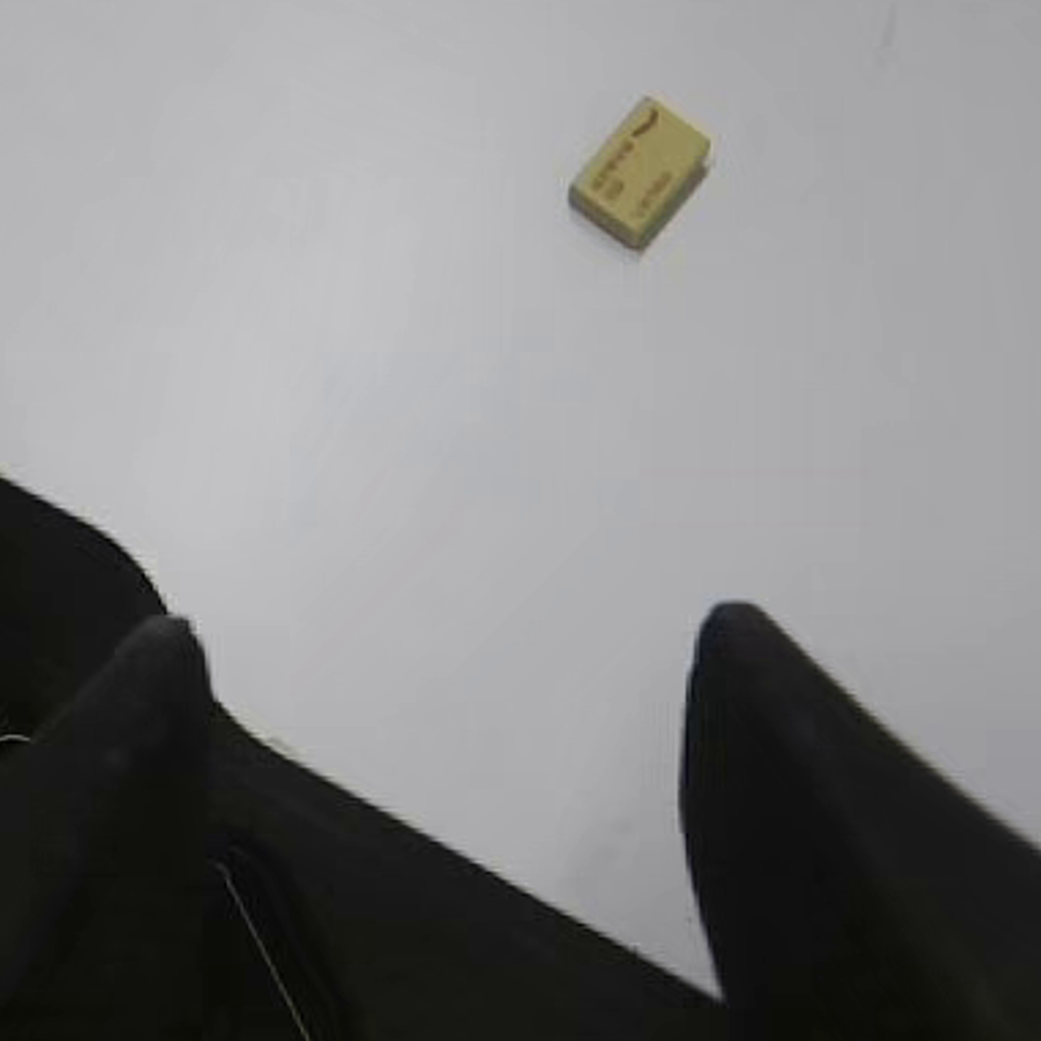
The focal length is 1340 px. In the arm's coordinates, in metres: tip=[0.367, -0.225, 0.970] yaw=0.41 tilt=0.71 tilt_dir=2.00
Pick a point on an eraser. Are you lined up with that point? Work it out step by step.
Eraser: at (643, 168)
Going straight down, the gripper lands at: (458, 774)
Gap right in the picture ~ 0.047 m
Gap up in the picture ~ 0.144 m
Picture right, in the arm's axes = (cos(yaw), sin(yaw)) = (cos(0.41), sin(0.41)) = (0.917, 0.399)
Picture up, in the arm's axes = (-sin(yaw), cos(yaw)) = (-0.399, 0.917)
Move = gap right * picture right + gap up * picture up = 0.047 * (0.917, 0.399) + 0.144 * (-0.399, 0.917) = (-0.014, 0.151) m
New position = tip + move = (0.367, -0.225) + (-0.014, 0.151) = (0.353, -0.074) m
Length of the move = sqrt((-0.014)**2 + 0.151**2) = 0.152 m
Lined up (within 0.02 m)? 0.152 >= 0.02, so no
